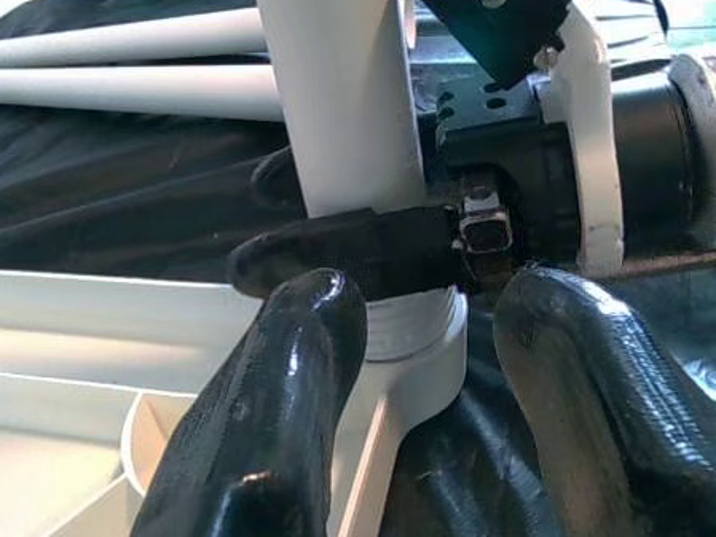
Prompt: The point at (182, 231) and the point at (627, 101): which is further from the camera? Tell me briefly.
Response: The point at (182, 231) is deeper.

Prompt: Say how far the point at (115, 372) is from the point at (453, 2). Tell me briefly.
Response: Approximately 179 millimeters.

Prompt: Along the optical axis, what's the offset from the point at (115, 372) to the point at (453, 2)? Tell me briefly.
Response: My estimate is -96 millimeters.

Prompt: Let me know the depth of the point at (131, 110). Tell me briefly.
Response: The depth is 436 millimeters.

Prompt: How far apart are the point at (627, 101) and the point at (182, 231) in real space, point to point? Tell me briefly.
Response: I get 218 millimeters.

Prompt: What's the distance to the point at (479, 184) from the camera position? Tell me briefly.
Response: About 166 millimeters.

